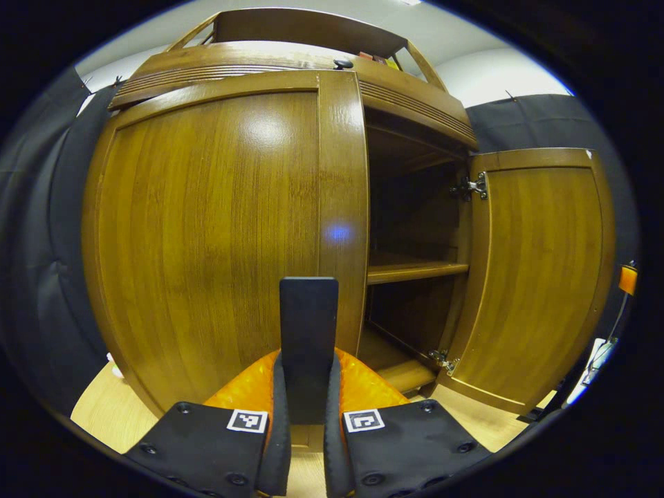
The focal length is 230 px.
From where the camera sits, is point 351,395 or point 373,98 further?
point 373,98

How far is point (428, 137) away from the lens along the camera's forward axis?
27.0 cm

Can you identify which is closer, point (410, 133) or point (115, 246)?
point (115, 246)

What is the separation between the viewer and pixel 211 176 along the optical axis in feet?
0.47

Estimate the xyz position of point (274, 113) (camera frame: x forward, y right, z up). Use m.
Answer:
(0.145, -0.043, 0.127)

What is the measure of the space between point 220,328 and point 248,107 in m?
0.21

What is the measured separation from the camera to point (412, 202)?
0.47 meters

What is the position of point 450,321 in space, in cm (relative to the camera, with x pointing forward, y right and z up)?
(36.7, 23.6, -15.6)

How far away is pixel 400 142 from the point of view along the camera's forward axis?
290 mm

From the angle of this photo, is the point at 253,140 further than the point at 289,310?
Yes

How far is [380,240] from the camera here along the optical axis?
592 millimetres

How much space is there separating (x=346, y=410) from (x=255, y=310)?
11.7 centimetres

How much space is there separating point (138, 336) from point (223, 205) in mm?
170

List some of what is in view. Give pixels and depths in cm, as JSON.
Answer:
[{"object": "inner shelf", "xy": [416, 270], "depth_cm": 29.6}]

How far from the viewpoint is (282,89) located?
139 mm

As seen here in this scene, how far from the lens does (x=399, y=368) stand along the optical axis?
1.386 feet

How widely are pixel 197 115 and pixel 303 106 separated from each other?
9.2cm

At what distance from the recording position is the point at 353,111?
5.96 inches
